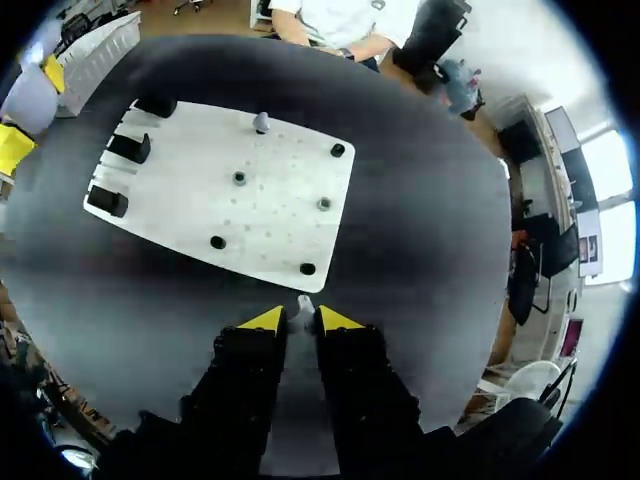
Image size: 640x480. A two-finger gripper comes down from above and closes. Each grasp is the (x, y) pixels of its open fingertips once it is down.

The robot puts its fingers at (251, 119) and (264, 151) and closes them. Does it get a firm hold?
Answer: Yes

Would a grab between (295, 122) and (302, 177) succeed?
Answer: No

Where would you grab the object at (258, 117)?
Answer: [[242, 133], [278, 132]]

